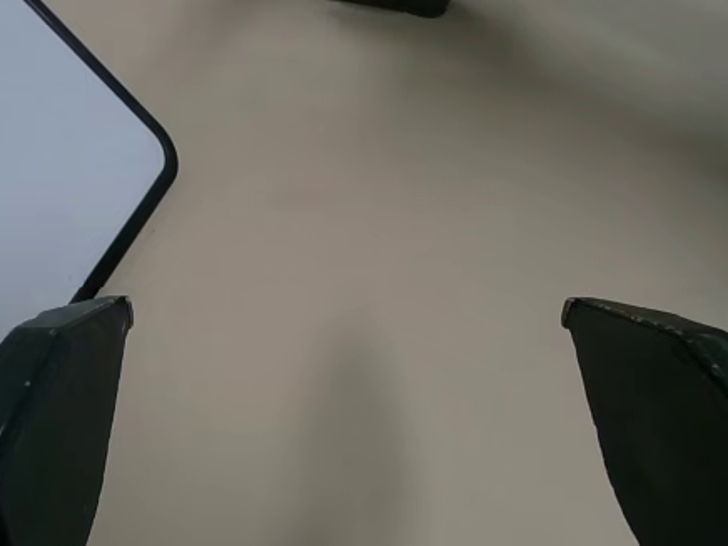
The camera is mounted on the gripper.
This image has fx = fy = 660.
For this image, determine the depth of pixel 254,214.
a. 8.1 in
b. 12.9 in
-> a
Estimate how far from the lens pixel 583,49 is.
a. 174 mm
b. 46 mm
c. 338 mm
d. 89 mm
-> c
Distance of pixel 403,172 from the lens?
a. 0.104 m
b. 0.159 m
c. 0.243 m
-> c
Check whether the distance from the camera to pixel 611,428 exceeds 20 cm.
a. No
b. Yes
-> a
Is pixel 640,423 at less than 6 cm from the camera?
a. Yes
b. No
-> b
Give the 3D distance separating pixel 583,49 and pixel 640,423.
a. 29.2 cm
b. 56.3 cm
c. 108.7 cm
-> a
